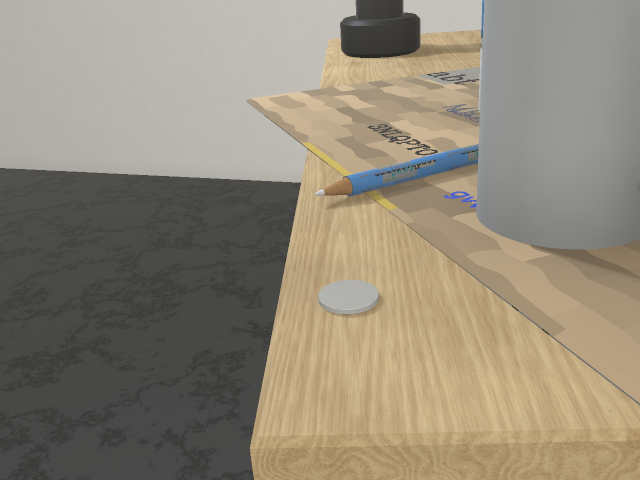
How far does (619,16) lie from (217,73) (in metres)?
2.974

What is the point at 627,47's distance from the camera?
21.0 cm

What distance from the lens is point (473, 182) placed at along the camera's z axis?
0.311m

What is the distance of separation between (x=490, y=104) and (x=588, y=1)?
5.0 cm

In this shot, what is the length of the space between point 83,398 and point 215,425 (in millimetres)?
388

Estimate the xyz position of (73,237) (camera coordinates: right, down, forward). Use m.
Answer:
(-1.012, -0.010, 2.701)

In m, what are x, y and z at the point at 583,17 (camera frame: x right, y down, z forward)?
(0.083, -0.070, 0.208)

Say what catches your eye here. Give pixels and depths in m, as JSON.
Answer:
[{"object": "pen", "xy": [403, 172], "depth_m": 0.310}]

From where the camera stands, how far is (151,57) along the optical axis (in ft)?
10.207

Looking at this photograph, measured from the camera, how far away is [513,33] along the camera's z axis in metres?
0.223

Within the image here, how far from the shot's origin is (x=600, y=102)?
0.217 m

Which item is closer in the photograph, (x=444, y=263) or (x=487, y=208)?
(x=444, y=263)

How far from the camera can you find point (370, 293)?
21.7 centimetres

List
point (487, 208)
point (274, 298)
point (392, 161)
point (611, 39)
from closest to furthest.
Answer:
1. point (611, 39)
2. point (487, 208)
3. point (392, 161)
4. point (274, 298)

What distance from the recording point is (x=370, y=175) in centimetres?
30.3

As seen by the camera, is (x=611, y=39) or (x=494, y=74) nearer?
(x=611, y=39)

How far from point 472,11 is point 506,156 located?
2.564 m

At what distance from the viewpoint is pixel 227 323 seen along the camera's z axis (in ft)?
6.581
